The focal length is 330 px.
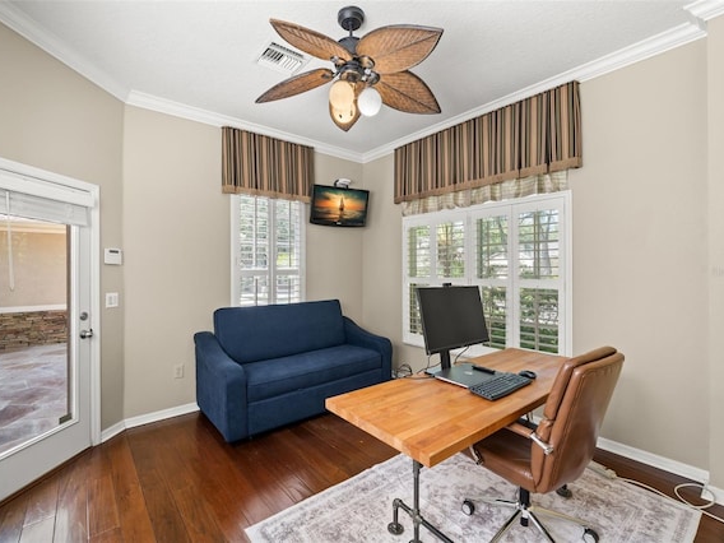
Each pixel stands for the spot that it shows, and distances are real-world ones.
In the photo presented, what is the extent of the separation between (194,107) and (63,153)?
1215mm

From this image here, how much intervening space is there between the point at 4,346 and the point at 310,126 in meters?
2.99

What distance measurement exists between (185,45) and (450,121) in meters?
2.43

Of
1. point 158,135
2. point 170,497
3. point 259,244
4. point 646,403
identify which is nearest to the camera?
point 170,497

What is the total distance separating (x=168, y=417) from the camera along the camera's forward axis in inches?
117

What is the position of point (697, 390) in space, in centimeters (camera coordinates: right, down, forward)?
(211, 75, 218)

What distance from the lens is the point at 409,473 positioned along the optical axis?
2202mm

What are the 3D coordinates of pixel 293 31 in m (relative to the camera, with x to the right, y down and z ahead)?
(-0.32, -1.11, 1.52)

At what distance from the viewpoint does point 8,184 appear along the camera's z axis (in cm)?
182

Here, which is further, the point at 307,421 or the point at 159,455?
the point at 307,421

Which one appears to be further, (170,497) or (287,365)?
(287,365)

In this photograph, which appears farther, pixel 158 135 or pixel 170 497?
pixel 158 135

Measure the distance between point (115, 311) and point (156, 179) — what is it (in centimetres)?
121

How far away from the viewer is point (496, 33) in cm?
215

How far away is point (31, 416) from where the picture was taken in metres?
2.04

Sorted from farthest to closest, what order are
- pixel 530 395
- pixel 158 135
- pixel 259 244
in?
pixel 259 244 → pixel 158 135 → pixel 530 395

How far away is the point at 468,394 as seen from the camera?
1636 mm

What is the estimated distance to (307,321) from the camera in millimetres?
3582

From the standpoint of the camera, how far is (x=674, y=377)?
2.25 metres

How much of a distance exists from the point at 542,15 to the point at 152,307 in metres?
3.59

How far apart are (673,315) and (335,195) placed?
3.15m

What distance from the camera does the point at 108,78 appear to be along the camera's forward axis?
2.51 metres

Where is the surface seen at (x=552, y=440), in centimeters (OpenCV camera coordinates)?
(75, 67, 134)
